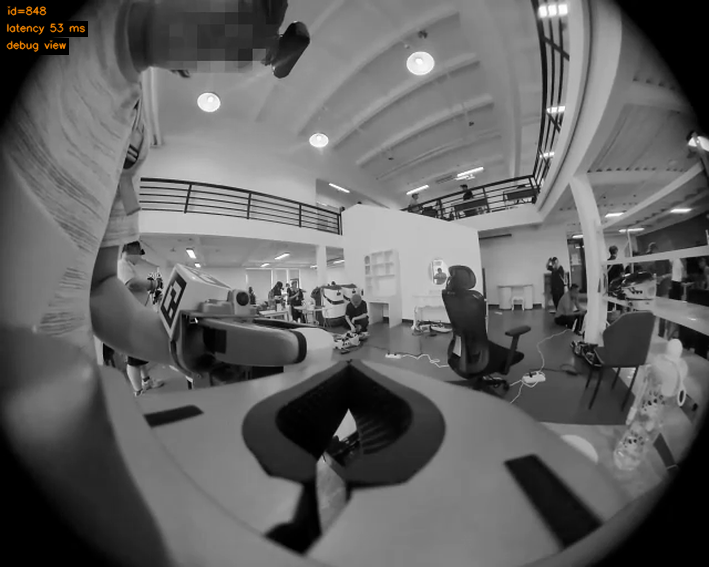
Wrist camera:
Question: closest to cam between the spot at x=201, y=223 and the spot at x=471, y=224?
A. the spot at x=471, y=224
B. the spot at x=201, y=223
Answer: B

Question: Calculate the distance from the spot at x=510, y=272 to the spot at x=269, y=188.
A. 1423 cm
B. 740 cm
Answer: B

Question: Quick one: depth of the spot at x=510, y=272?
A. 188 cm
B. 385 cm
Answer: B

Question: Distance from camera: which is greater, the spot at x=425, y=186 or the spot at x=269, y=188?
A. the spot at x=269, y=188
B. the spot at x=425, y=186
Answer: B

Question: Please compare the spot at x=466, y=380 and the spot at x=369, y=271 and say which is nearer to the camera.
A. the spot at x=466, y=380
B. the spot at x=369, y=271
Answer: A

